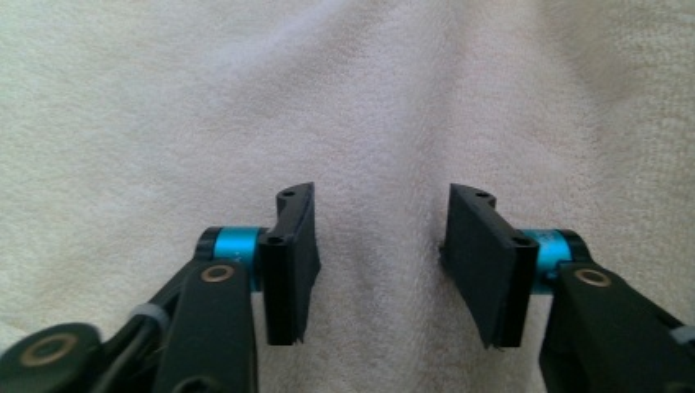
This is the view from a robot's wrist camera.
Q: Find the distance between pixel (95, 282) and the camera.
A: around 4.2 inches
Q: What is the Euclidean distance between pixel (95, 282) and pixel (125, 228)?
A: around 0.7 inches
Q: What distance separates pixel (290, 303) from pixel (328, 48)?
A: around 4.6 inches
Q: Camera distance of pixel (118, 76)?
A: around 5.6 inches
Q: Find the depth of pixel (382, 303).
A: around 4.2 inches
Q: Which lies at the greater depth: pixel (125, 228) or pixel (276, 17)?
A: pixel (276, 17)
